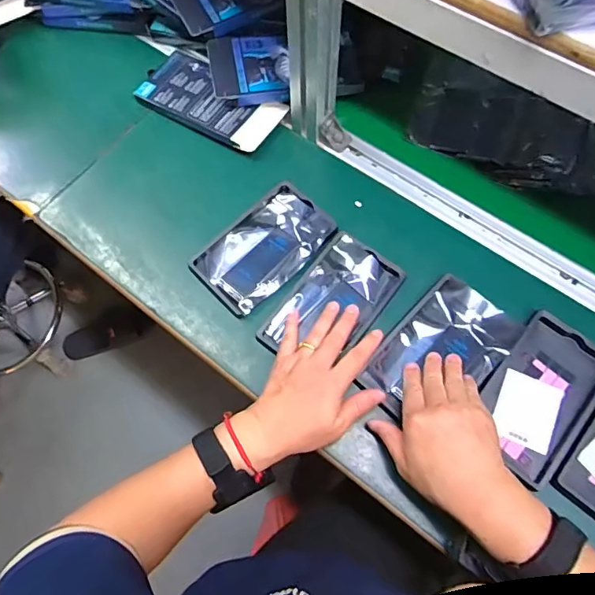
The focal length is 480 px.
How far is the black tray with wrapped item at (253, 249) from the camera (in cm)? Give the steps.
Opposite edges: (214, 293), (315, 204)
True span ≈ 15.6 cm
Apparent span = √((315 - 214)² + (293 - 204)²) = 135 px
Depth = focal length × true span / apparent span = 480 × 15.6 / 135 = 55.5 cm
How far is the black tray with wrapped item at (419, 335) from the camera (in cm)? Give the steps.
Opposite edges: (489, 300), (386, 412)
True span ≈ 15.6 cm
Apparent span = √((489 - 386)² + (412 - 300)²) = 152 px
Depth = focal length × true span / apparent span = 480 × 15.6 / 152 = 49.3 cm
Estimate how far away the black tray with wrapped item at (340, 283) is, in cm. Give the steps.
Opposite edges: (361, 242), (273, 351)
True span ≈ 15.4 cm
Apparent span = √((361 - 273)² + (351 - 242)²) = 140 px
Depth = focal length × true span / apparent span = 480 × 15.4 / 140 = 52.8 cm
